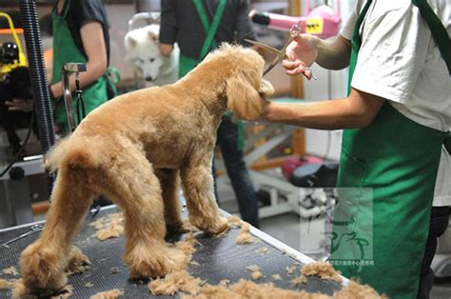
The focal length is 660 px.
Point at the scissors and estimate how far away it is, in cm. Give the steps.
Position in the image: (280, 51)
Edges: (245, 41), (309, 68)
Span in pixels = sqrt((309 - 245)**2 + (68 - 41)**2) = 69 px
Real span ~ 17.0 cm
Depth = focal length * real span / span in pixels = 660 * 17.0 / 69 = 162.6 cm
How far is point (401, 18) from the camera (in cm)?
132.9
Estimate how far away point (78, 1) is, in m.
1.916
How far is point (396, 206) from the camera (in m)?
1.457
